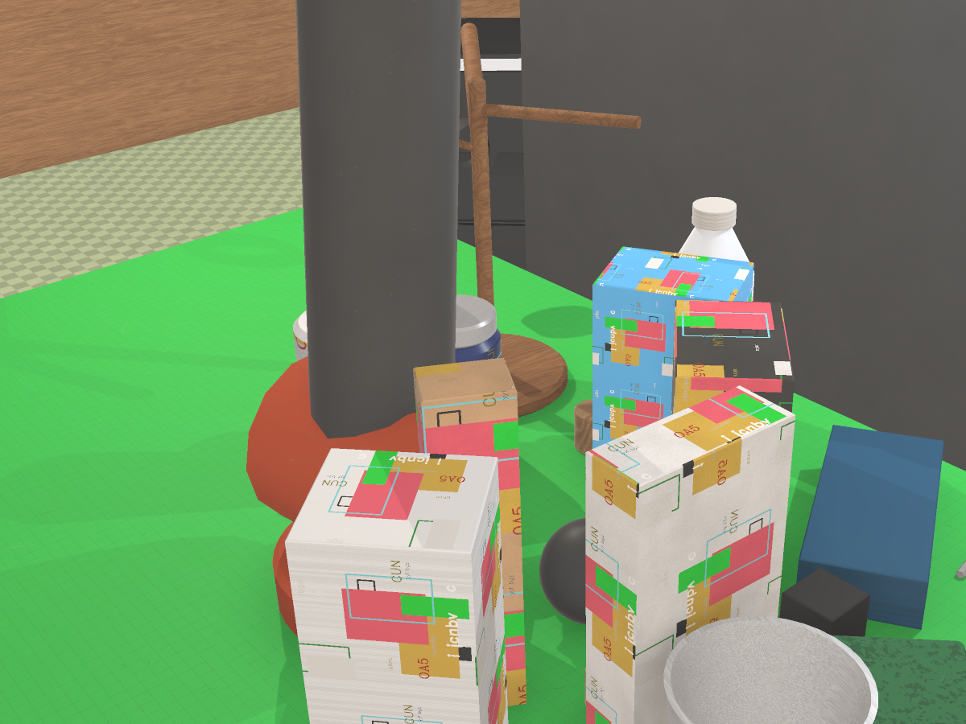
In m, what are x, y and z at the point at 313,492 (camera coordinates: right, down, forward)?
(-0.071, 0.055, 0.539)

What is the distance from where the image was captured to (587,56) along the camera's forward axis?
1.411m

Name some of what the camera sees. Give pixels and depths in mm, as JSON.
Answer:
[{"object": "cube", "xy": [827, 604], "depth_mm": 704}]

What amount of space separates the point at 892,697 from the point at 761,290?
0.731 m

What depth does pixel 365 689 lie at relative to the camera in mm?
541

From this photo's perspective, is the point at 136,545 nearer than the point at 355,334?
No

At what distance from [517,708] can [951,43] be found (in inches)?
27.15

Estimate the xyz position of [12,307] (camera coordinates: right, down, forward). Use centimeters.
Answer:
(-43.1, -5.0, 117.1)

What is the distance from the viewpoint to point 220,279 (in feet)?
3.964

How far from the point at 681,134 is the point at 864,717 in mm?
878

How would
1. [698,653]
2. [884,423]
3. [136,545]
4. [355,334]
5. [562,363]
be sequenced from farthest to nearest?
[884,423] → [562,363] → [136,545] → [355,334] → [698,653]

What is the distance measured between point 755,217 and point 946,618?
625 millimetres

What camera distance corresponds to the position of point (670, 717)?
0.558 metres

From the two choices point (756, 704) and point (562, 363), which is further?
point (562, 363)

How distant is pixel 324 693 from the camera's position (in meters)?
0.546

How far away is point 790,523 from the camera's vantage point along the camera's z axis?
0.830 m

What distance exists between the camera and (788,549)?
0.805 m

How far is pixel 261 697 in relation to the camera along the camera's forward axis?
70.6cm
